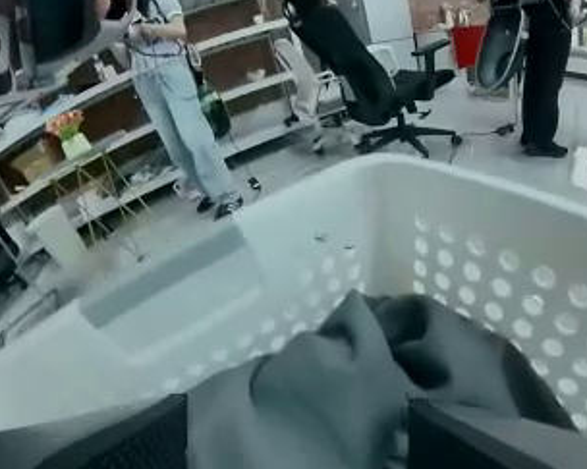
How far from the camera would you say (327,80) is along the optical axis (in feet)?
6.971

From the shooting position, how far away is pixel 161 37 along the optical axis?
1345mm

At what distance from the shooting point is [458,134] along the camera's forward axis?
1854mm

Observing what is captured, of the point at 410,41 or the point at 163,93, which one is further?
the point at 410,41

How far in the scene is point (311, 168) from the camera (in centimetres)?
197.5

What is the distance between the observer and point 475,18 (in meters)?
3.037

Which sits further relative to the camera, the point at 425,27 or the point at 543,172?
the point at 425,27

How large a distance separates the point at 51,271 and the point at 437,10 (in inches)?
202.40

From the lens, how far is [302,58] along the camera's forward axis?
6.085 feet

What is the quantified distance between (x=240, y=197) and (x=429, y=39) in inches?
121.88

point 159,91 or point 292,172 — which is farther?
point 292,172

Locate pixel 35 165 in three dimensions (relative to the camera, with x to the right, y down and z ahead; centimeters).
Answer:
(-202.0, -58.5, 186.8)

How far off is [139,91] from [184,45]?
36.1 cm

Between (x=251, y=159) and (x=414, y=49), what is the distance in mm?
2025

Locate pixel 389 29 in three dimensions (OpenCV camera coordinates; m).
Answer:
(0.897, -1.987, 2.462)

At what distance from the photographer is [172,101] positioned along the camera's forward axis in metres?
1.498

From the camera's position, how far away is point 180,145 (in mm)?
1710

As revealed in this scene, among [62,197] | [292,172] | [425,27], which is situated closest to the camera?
[292,172]

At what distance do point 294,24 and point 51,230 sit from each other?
84.25 inches

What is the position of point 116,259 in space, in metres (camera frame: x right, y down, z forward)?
(-1.169, 0.150, 1.770)

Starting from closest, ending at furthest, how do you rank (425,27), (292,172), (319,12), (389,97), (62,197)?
(319,12) < (389,97) < (292,172) < (62,197) < (425,27)

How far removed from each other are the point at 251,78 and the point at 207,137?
4.594ft

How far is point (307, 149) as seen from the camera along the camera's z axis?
231.9 centimetres
